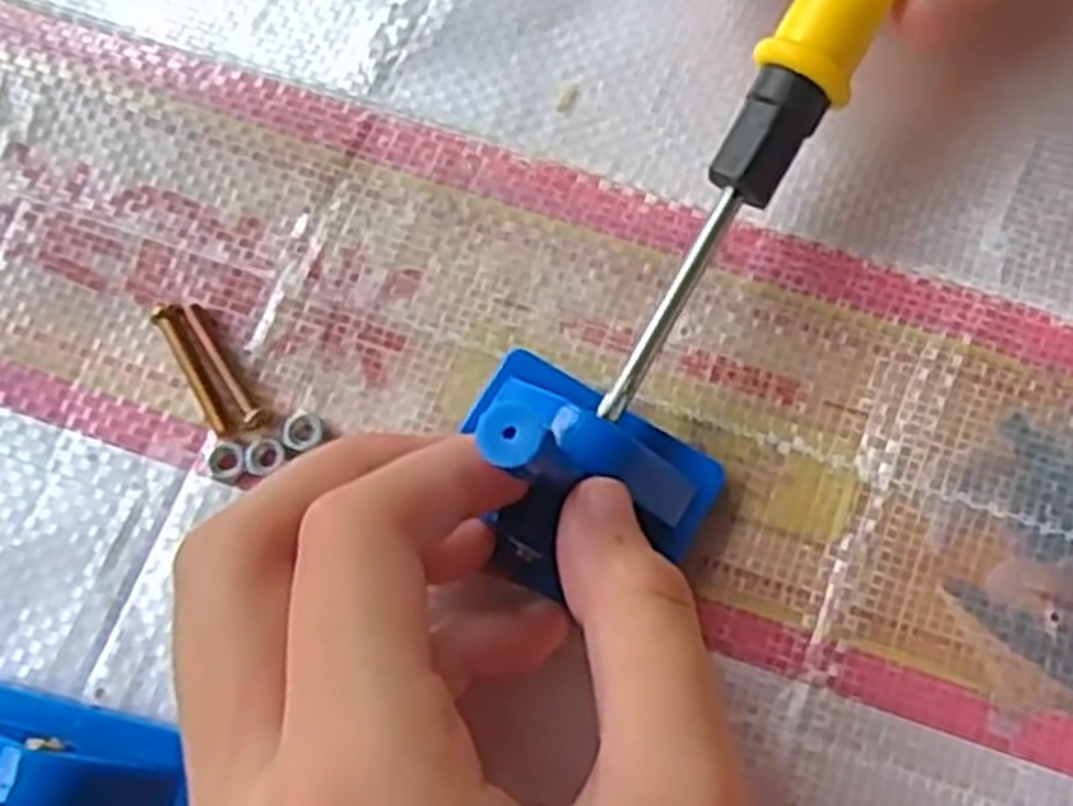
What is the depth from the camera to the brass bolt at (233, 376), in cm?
19.2
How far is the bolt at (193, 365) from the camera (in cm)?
19.3
